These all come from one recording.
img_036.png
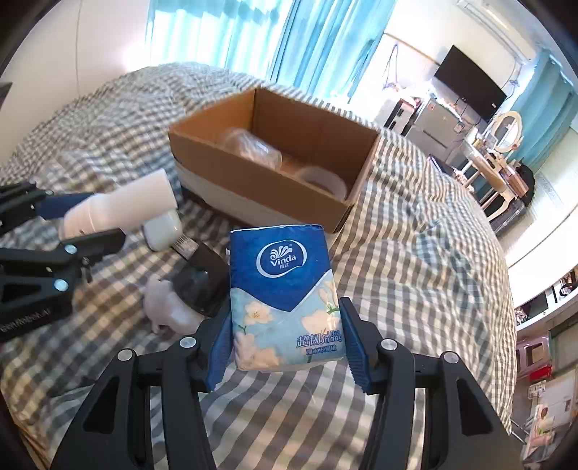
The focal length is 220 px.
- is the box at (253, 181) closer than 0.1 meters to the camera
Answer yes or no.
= no
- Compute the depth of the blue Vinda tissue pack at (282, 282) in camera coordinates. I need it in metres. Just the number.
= 0.102
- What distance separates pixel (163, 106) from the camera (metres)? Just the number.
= 0.318
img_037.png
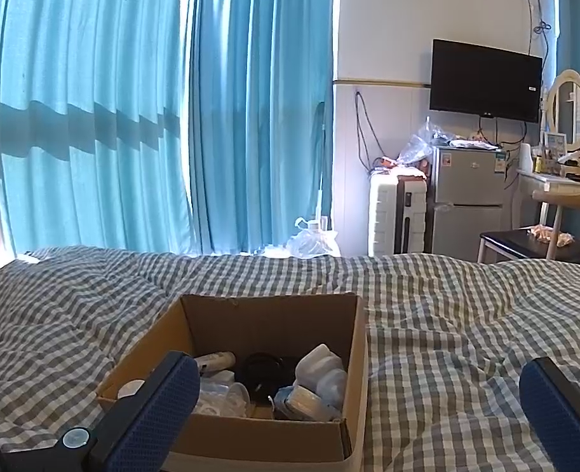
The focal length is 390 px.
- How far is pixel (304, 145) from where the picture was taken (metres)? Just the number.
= 2.424
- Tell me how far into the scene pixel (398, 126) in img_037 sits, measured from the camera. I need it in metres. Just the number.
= 2.215
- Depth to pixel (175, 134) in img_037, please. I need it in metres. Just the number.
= 2.253
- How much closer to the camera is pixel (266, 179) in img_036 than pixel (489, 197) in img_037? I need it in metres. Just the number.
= 1.729
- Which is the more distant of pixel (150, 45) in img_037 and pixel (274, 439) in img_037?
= pixel (150, 45) in img_037
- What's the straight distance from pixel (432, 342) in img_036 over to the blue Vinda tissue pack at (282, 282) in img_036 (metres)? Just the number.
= 0.177
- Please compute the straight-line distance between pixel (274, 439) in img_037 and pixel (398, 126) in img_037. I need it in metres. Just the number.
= 2.215
